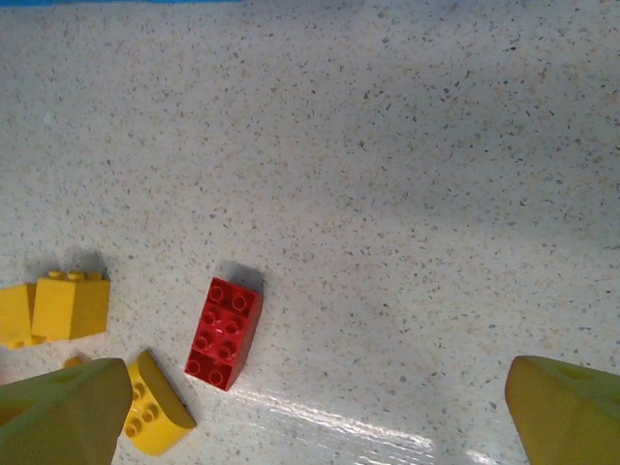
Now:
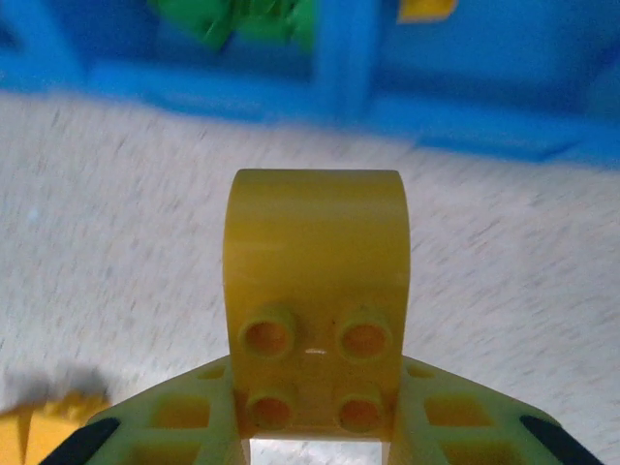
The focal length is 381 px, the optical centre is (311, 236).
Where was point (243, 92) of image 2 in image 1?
out of view
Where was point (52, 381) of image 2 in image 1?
[62, 265]
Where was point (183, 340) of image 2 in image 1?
[172, 219]
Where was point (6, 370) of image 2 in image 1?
[25, 259]
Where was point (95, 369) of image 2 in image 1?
[97, 253]
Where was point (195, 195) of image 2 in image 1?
[182, 83]
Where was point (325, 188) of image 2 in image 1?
out of view
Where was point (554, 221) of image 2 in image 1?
[536, 65]
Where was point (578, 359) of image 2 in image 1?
[569, 208]
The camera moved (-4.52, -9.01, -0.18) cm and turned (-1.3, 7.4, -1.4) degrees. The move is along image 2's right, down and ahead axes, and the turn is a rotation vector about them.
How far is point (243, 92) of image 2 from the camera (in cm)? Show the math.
Match in image 1: out of view, so can't triangulate
Depth by eye ~ 19.5 cm
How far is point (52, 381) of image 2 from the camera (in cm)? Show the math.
Match in image 1: (62, 265)
Lens distortion: small
Without the rotation = (62, 265) rotated by (1.3, -7.4, 1.4) degrees = (-15, 251)
Disparity in y = 251 - 381 = -130 px
Pixels from centre = 251 - 236 = 15 px
Depth = (focal length * move down - pixels from centre * move ahead) / disparity = (381 * (-9.01) - 15 * (-0.18)) / (-130) = (-3432.81 - (-2.7)) / (-130) = -3430.11 / (-130) = 26.4 cm
